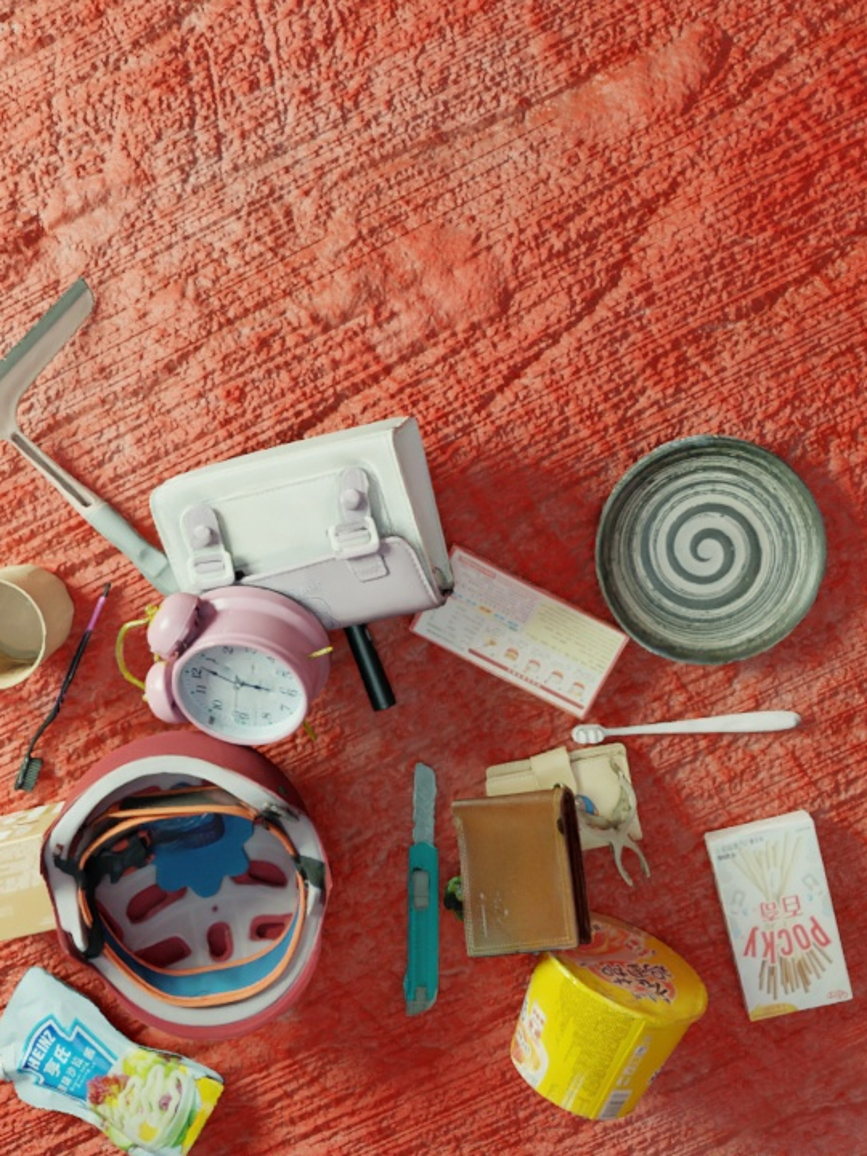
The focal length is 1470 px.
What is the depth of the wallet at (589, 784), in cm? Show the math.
Edge pixels: (485, 795), (636, 795)
Physical span: about 12.0 cm
Apparent span = 636 - 485 = 151 px
Depth = focal length * physical span / apparent span = 1470 * 12.0 / 151 = 116.8 cm
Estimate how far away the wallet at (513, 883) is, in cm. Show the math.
Edge pixels: (516, 793), (533, 953)
Physical span: about 12.3 cm
Apparent span = sqrt((533 - 516)^2 + (953 - 793)^2) = 161 px
Depth = focal length * physical span / apparent span = 1470 * 12.3 / 161 = 112.3 cm
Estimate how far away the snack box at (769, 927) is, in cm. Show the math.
Edge pixels: (757, 820), (802, 1010)
Physical span: about 15.6 cm
Apparent span = sqrt((802 - 757)^2 + (1010 - 820)^2) = 195 px
Depth = focal length * physical span / apparent span = 1470 * 15.6 / 195 = 117.6 cm
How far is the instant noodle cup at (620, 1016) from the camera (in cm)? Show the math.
Edge pixels: (658, 938), (544, 1097)
Physical span: about 15.3 cm
Apparent span = sqrt((658 - 544)^2 + (1097 - 938)^2) = 196 px
Depth = focal length * physical span / apparent span = 1470 * 15.3 / 196 = 114.8 cm
